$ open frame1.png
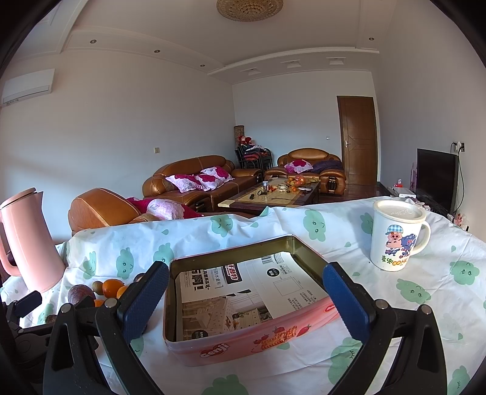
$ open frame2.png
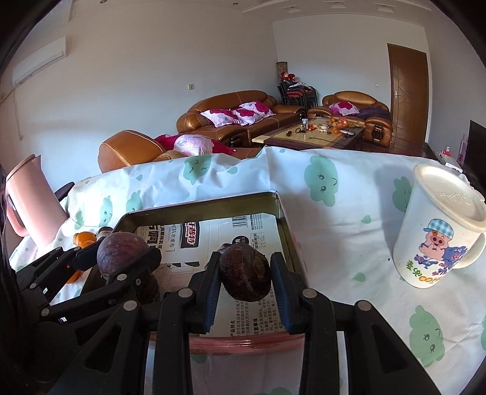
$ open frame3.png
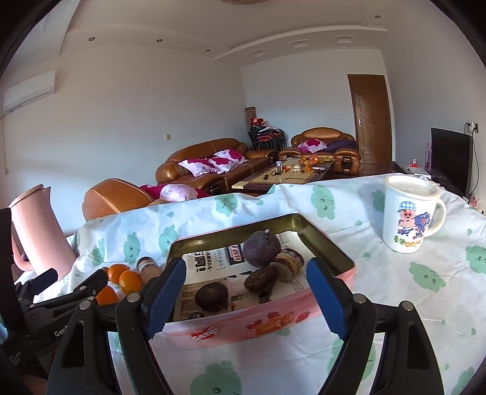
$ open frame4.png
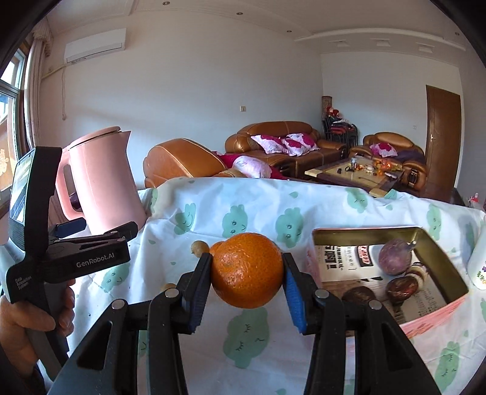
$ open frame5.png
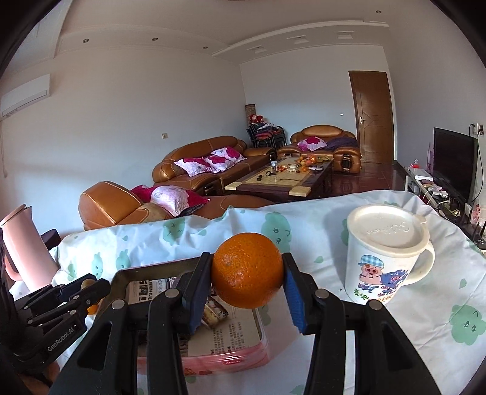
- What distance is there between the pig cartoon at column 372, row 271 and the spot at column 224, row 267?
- ~14.1 centimetres
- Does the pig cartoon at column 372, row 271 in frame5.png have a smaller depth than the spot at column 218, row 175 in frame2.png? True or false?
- true
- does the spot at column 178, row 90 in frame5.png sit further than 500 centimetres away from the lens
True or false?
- false
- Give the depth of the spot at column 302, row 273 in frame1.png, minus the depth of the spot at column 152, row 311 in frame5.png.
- 20.5 centimetres
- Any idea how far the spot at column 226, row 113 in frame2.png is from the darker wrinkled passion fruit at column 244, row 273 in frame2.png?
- ~250.9 centimetres
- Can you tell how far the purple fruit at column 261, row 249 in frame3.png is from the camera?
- ~22.5 centimetres
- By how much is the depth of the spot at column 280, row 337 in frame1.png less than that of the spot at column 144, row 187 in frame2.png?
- 11.7 centimetres
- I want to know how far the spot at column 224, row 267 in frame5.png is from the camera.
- ~9.8 centimetres
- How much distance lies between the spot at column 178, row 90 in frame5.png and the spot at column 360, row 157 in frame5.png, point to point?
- ~335.8 centimetres
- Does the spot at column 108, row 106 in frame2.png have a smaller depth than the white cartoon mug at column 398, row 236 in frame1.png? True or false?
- false
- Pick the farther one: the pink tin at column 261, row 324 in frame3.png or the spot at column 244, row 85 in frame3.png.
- the spot at column 244, row 85 in frame3.png
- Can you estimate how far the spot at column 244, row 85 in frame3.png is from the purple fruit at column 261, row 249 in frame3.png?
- ~509.0 centimetres
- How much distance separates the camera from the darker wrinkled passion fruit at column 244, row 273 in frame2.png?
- ~9.9 centimetres
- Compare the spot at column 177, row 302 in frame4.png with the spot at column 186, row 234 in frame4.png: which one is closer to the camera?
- the spot at column 177, row 302 in frame4.png
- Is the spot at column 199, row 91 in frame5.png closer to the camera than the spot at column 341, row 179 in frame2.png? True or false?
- false
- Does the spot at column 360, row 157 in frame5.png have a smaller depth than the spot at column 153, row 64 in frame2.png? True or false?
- false
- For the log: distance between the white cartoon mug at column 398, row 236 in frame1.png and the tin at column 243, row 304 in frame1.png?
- ~24.0 centimetres
